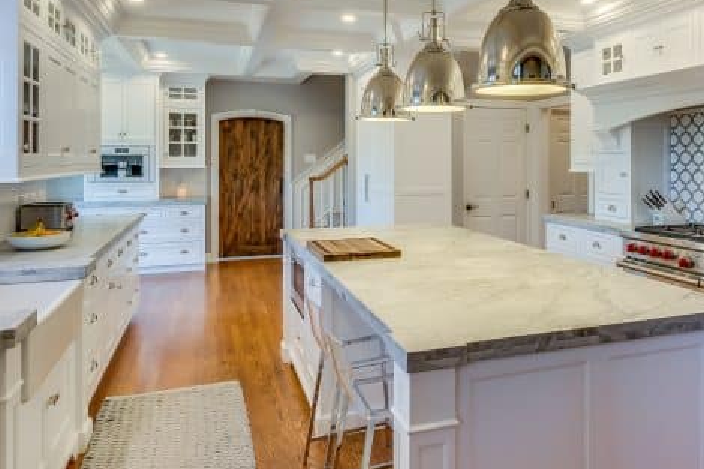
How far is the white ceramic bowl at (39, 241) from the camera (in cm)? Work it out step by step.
Edges: (8, 242), (71, 239)
Actual size ≈ 34.0 cm
Apparent size = √((71 - 8)² + (242 - 239)²) = 63 px
Focal length ≈ 580 px
Distance = focal length · actual size / apparent size = 580 · 34.0 / 63 = 313.0 cm
